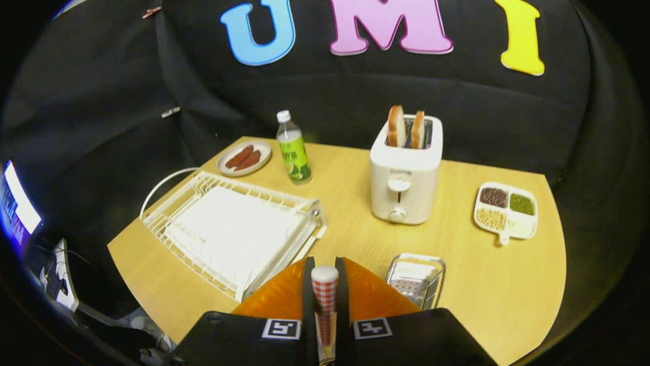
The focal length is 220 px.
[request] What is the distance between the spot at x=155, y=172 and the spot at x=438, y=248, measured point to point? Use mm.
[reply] Around 1249 mm, point to point.
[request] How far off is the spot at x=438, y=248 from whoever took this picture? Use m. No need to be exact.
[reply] I'd estimate 0.36 m.
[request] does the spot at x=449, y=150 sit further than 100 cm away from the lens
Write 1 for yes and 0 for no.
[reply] 0
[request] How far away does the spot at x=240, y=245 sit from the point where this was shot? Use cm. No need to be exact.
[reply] Roughly 43 cm.
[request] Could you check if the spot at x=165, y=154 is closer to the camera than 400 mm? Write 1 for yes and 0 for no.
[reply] 0
